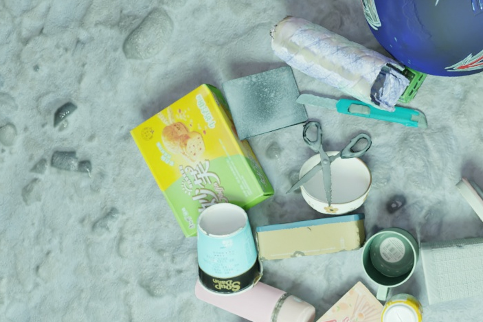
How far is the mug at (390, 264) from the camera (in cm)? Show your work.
Endpoints: (386, 228), (385, 300)
Physical size ≈ 11.2 cm
Size in pixels = √((386 - 385)² + (300 - 228)²) = 72 px
Focal length ≈ 630 px
Distance from the camera = focal length × physical size / size in pixels = 630 × 11.2 / 72 = 98.0 cm
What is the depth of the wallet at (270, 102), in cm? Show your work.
Endpoints: (229, 111), (299, 91)
Physical size ≈ 11.8 cm
Size in pixels = √((299 - 229)² + (111 - 91)²) = 73 px
Distance from the camera = focal length × physical size / size in pixels = 630 × 11.8 / 73 = 101.8 cm
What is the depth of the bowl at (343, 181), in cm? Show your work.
Endpoints: (299, 177), (371, 177)
Physical size ≈ 11.4 cm
Size in pixels = 371 - 299 = 72 px
Distance from the camera = focal length × physical size / size in pixels = 630 × 11.4 / 72 = 99.8 cm
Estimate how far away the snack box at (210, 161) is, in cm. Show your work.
Endpoints: (187, 94), (249, 208)
Physical size ≈ 21.8 cm
Size in pixels = √((249 - 187)² + (208 - 94)²) = 130 px
Distance from the camera = focal length × physical size / size in pixels = 630 × 21.8 / 130 = 105.6 cm
